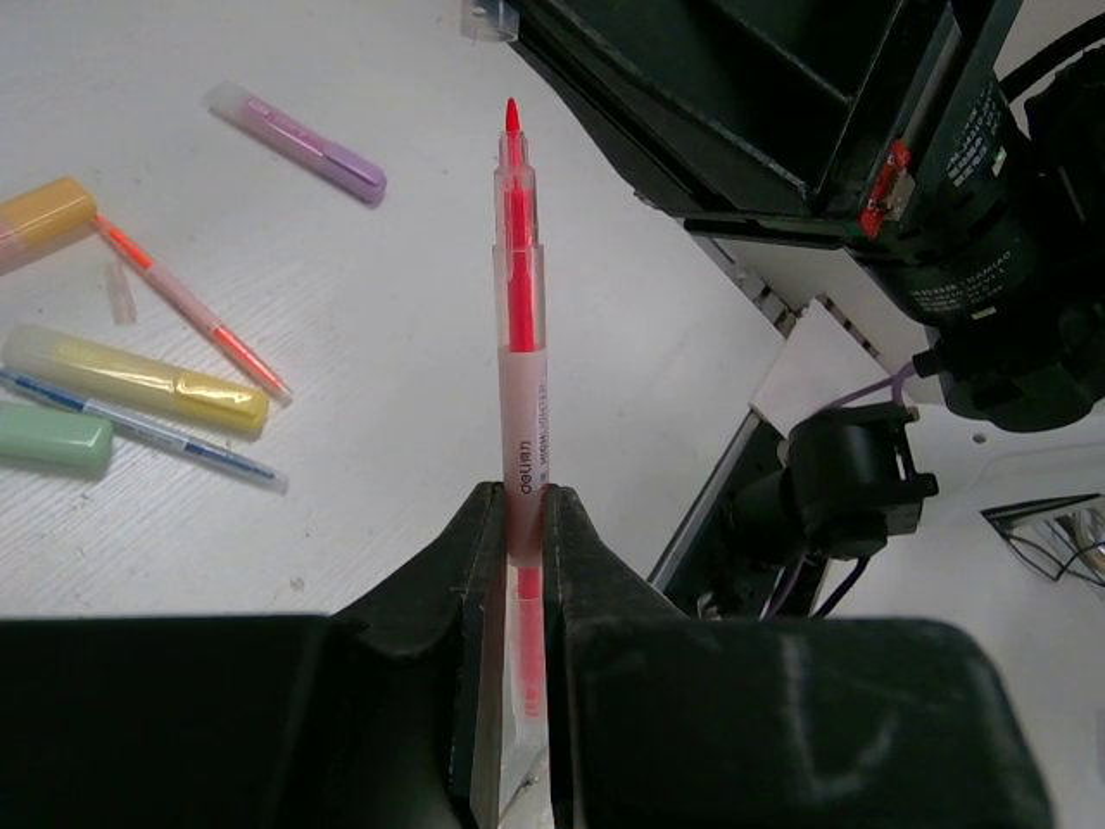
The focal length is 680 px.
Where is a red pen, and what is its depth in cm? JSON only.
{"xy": [520, 268], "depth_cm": 12.3}
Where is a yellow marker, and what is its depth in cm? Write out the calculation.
Location: (37, 216)
Opposite edges: (31, 192), (51, 238)
Size in the image = sqrt((51 - 31)^2 + (238 - 192)^2) = 50 px
Physical size: about 2.5 cm
Distance = focal length * physical size / size in the image = 680 * 2.5 / 50 = 34.0 cm
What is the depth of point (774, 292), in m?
0.700
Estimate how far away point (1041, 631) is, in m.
0.663
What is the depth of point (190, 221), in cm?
39.4
